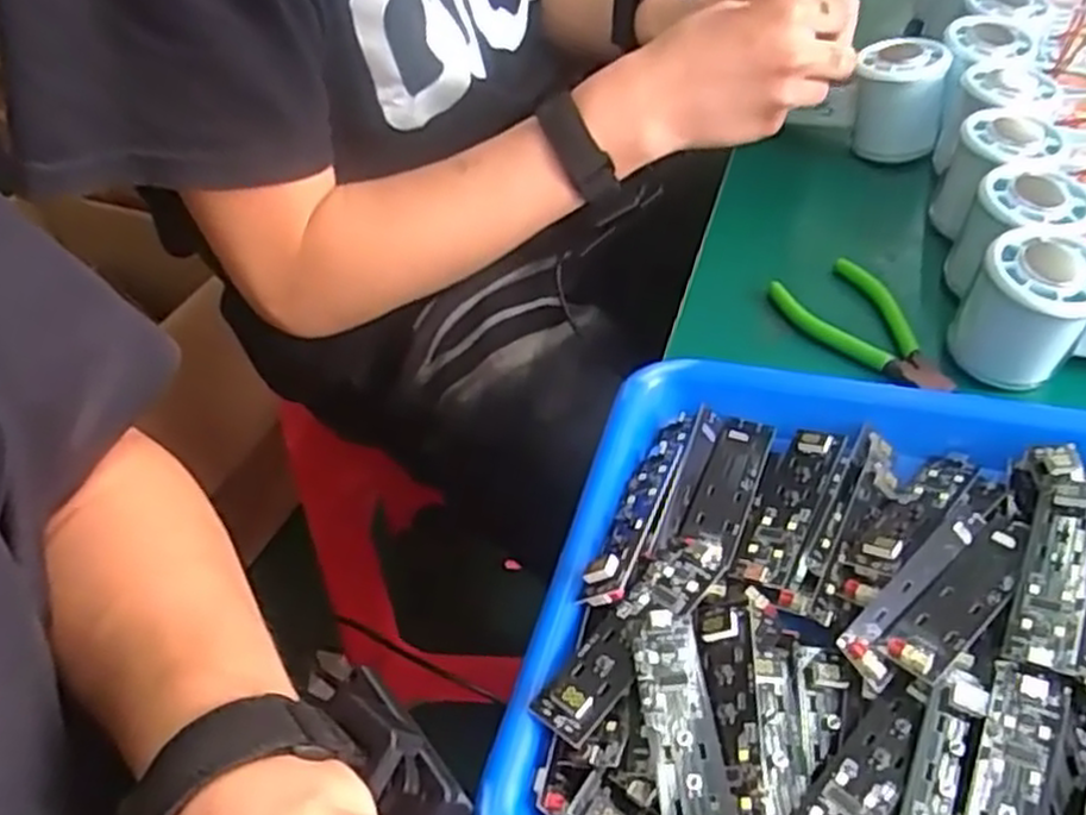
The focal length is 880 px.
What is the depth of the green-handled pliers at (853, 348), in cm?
47.4
